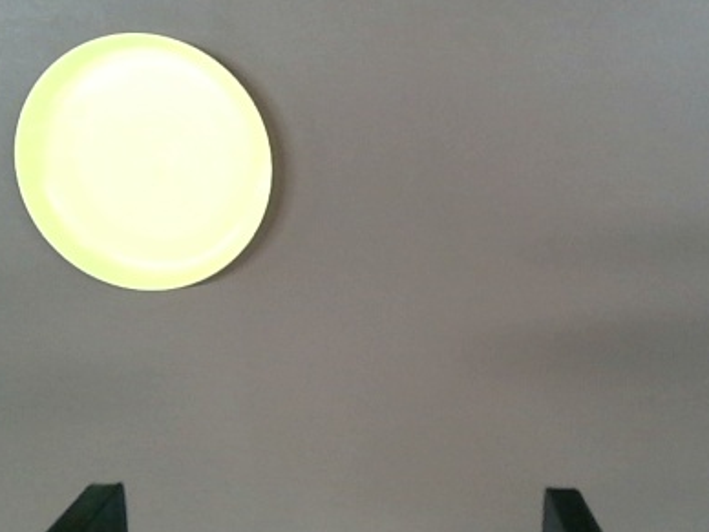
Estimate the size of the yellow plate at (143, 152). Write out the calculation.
Physical size ≈ 18.7 cm
Edges: (143, 33), (143, 289)
Size in the image = 289 − 33 = 256 px
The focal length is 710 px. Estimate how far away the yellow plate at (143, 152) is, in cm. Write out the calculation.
Depth = focal length × physical size / size in the image = 710 × 18.7 / 256 = 51.9 cm
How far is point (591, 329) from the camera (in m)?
0.552
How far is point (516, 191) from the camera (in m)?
0.531
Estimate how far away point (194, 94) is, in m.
0.513
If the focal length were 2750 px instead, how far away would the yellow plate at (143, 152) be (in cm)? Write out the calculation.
Depth = focal length × physical size / size in the image = 2750 × 18.7 / 256 = 200.9 cm
